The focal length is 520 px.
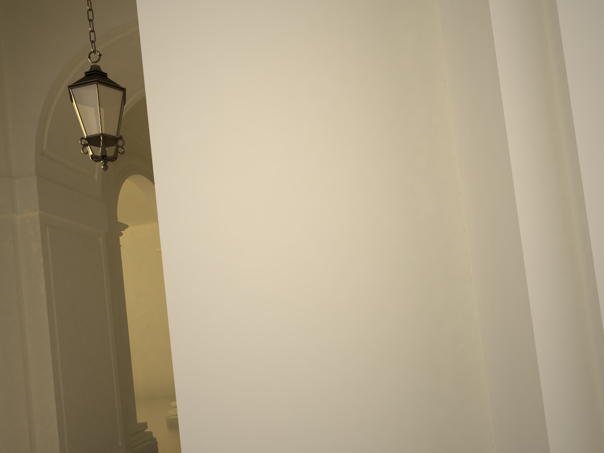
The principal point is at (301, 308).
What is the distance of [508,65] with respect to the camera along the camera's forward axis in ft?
1.71

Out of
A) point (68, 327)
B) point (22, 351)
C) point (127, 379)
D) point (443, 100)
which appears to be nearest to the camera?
point (443, 100)

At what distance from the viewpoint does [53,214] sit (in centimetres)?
634

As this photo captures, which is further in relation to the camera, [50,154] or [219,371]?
[50,154]

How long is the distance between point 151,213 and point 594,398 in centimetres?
1922

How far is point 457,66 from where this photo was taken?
76 centimetres

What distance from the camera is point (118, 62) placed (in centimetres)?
659

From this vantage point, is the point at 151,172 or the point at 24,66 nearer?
the point at 24,66

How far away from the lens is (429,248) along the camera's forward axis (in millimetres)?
883

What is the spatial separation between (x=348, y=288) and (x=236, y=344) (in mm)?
226

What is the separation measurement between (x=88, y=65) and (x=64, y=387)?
395 centimetres

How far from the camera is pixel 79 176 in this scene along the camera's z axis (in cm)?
703

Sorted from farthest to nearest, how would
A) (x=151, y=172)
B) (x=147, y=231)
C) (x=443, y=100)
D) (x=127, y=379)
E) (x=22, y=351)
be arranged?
(x=147, y=231), (x=151, y=172), (x=127, y=379), (x=22, y=351), (x=443, y=100)

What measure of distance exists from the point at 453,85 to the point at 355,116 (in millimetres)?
174

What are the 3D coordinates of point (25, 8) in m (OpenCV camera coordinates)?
(-3.35, -3.63, 6.24)

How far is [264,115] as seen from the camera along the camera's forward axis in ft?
3.10

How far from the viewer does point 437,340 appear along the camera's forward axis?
34.5 inches

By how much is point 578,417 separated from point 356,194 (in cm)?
54

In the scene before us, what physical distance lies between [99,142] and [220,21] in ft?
12.3

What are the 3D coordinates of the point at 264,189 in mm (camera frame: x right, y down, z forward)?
(-68, -218, 940)

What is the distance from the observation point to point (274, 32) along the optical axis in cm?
94

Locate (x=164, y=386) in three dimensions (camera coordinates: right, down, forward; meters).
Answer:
(-5.24, 2.96, 19.65)

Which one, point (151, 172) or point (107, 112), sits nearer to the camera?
point (107, 112)
